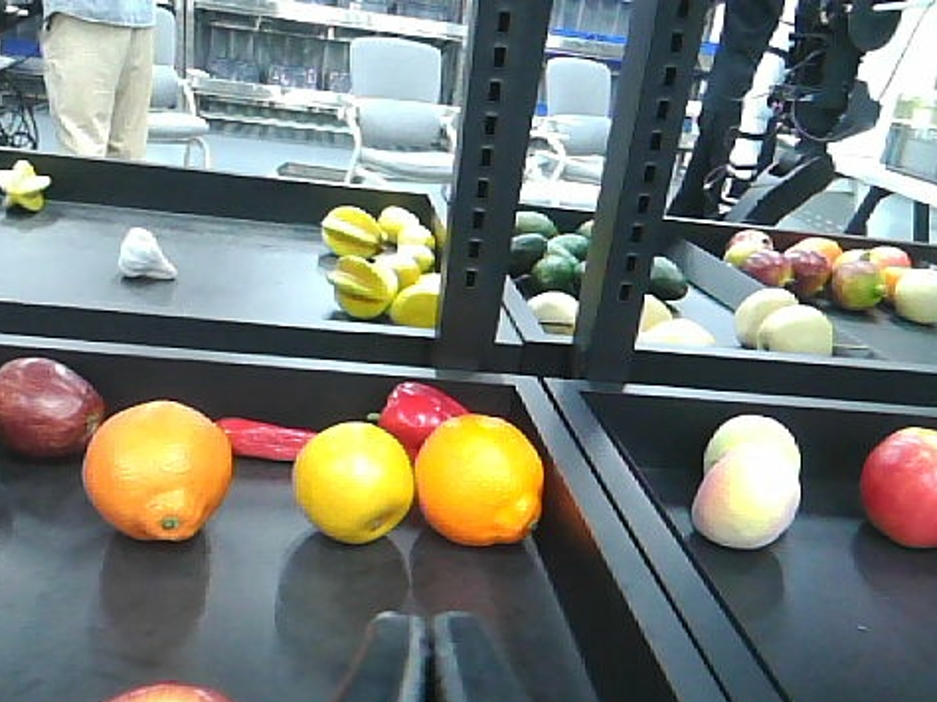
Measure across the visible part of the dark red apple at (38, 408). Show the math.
True size ≈ 7.1 cm
Edge pixels: (14, 448), (66, 366)
Size in pixels = √((66 - 14)² + (448 - 366)²) = 97 px
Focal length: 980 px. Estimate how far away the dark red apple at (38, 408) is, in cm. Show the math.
Distance from the camera = focal length · true size / size in pixels = 980 · 7.1 / 97 = 71.7 cm
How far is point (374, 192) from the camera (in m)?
1.565
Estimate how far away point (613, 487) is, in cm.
67.0
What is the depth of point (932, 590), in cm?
73.3
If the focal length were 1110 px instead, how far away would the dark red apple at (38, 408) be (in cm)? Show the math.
Distance from the camera = focal length · true size / size in pixels = 1110 · 7.1 / 97 = 81.2 cm
